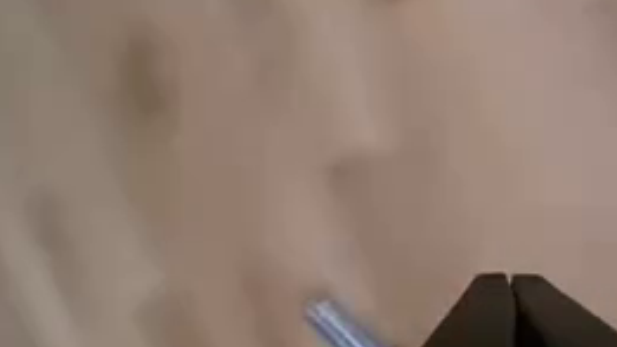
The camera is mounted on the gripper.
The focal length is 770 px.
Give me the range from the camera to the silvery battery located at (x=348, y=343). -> 34.0 cm.
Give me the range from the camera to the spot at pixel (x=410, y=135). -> 28.9 cm.
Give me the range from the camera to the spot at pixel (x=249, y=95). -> 32.4 cm.
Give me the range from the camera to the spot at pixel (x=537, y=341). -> 8.0 cm.
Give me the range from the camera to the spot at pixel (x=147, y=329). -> 41.1 cm.
